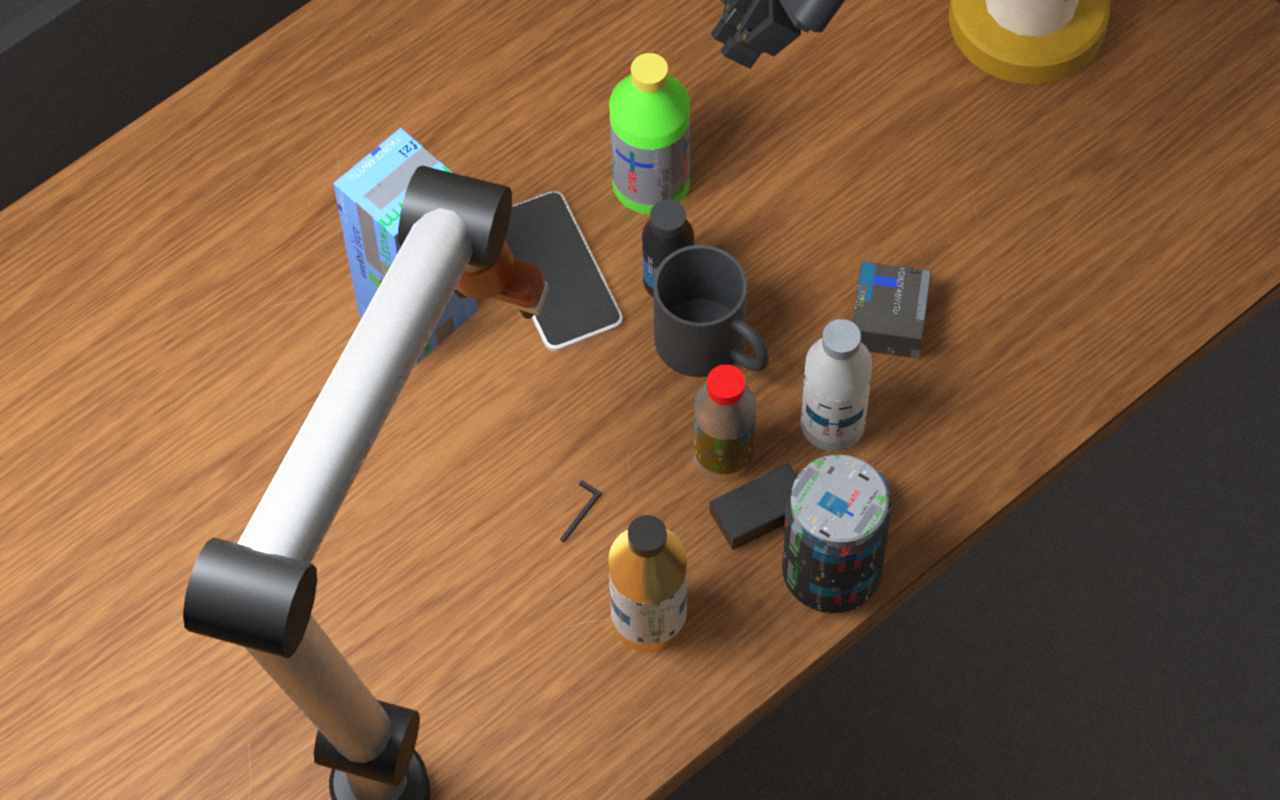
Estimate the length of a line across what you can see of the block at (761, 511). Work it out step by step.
Real size ≈ 4.5 cm
Edges: (747, 483), (771, 531)
Apparent size = √((771 − 747)² + (531 − 483)²) = 54 px
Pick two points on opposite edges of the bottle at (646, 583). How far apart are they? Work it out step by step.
Real size ≈ 5.9 cm
Edges: (610, 583), (686, 583)
Apparent size = 686 − 610 = 76 px
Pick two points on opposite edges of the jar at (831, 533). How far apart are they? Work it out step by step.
Real size ≈ 8.0 cm
Edges: (784, 529), (887, 538)
Apparent size = √((887 − 784)² + (538 − 529)²) = 103 px
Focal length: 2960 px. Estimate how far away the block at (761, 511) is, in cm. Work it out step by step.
Distance = focal length × real size ÷ apparent size = 2960 × 4.5 ÷ 54 = 246.7 cm
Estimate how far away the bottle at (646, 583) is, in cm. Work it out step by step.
Distance = focal length × real size ÷ apparent size = 2960 × 5.9 ÷ 76 = 229.8 cm
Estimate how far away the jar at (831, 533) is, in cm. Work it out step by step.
Distance = focal length × real size ÷ apparent size = 2960 × 8.0 ÷ 103 = 229.9 cm
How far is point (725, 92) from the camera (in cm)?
262.6
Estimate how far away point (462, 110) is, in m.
2.620
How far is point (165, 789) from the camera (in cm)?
232.5
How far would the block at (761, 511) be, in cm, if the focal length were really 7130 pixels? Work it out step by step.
Distance = focal length × real size ÷ apparent size = 7130 × 4.5 ÷ 54 = 594.2 cm
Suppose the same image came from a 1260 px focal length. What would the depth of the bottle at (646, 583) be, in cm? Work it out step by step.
Distance = focal length × real size ÷ apparent size = 1260 × 5.9 ÷ 76 = 97.8 cm
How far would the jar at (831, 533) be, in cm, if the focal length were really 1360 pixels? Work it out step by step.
Distance = focal length × real size ÷ apparent size = 1360 × 8.0 ÷ 103 = 105.6 cm
